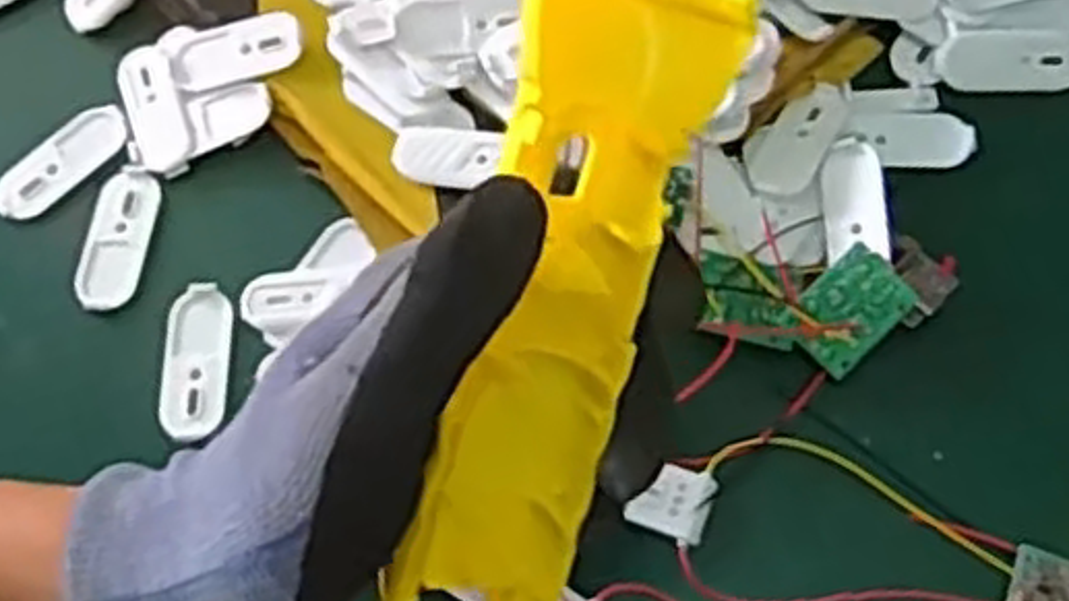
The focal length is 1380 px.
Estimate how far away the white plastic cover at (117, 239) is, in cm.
45.1
